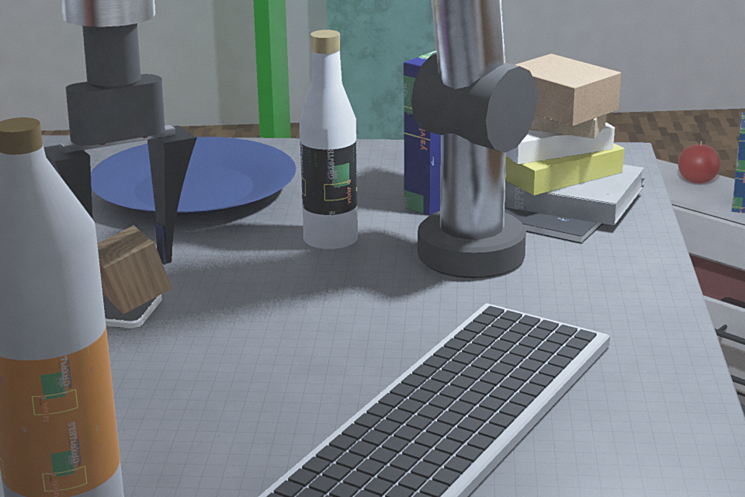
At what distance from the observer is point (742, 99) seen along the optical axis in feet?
14.849

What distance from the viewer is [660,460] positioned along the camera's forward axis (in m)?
1.085

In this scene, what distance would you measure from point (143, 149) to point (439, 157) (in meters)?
0.399

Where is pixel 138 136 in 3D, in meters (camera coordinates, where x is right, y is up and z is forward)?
(-0.177, 0.085, 1.023)

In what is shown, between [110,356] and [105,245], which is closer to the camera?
[105,245]

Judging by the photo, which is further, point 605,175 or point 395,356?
point 605,175

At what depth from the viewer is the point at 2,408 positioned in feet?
3.140

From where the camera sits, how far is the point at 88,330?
945 millimetres

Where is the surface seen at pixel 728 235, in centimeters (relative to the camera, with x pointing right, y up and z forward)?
(66.5, 2.4, 252.1)

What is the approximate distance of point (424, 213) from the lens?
1.548 metres

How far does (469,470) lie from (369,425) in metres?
0.100

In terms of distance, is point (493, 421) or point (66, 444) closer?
point (66, 444)

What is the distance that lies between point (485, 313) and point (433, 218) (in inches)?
7.55

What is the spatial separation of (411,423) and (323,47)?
45.4 cm

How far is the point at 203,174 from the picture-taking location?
5.447 feet

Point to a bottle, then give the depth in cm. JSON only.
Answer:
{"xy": [51, 333], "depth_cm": 92.6}

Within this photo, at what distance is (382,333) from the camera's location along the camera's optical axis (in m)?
1.287

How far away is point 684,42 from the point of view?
4.431 meters
